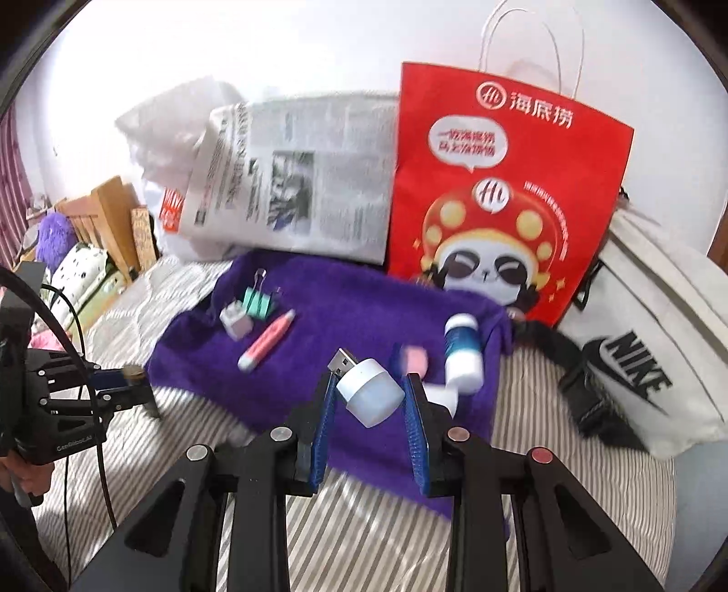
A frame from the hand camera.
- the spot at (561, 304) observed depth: 10.7in
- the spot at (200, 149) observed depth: 10.9in
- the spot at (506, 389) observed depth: 10.2in
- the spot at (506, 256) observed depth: 10.4in
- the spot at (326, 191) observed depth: 11.7in
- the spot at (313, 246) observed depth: 13.3in
